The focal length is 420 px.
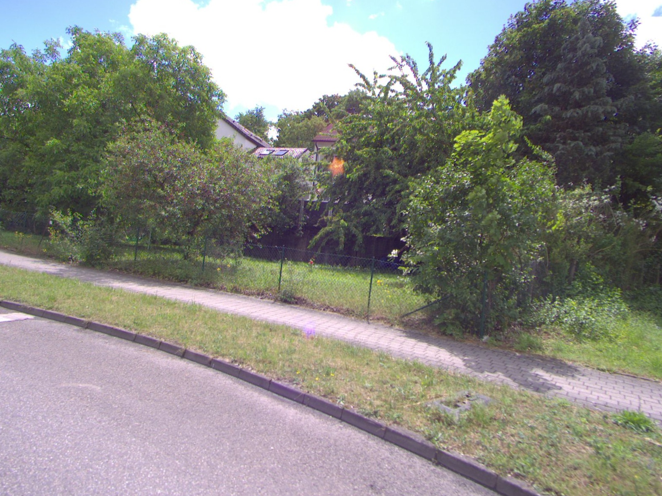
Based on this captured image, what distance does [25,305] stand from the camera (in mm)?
6796

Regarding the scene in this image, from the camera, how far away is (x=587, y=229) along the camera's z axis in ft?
43.6

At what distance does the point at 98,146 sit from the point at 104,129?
4.76ft

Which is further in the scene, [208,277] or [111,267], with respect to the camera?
[111,267]

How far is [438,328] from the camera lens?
8661 millimetres

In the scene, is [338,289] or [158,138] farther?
[158,138]

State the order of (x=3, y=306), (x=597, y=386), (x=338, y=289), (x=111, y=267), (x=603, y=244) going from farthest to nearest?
(x=603, y=244), (x=111, y=267), (x=338, y=289), (x=3, y=306), (x=597, y=386)

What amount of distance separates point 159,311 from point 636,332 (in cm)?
964

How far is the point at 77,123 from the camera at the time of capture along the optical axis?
1643cm

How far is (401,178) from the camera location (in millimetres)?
17255

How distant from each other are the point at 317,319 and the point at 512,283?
4.38 metres

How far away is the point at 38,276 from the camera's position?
8.85m

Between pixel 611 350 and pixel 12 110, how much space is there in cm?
2355

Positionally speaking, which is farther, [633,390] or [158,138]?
[158,138]

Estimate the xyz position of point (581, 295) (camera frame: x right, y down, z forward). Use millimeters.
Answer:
(6430, 1174, 11209)

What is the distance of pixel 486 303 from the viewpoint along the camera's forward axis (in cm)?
832

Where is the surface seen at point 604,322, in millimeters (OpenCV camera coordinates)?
(6328, 1672, 10124)

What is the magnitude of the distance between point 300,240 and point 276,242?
5.18 feet

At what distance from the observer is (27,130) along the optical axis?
2189cm

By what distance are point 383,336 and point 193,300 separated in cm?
409

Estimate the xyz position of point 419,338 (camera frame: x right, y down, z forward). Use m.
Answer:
(1.62, 1.60, 7.80)

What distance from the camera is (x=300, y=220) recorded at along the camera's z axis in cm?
2628

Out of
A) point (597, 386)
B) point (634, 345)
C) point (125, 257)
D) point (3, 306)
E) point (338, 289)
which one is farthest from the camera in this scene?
point (125, 257)
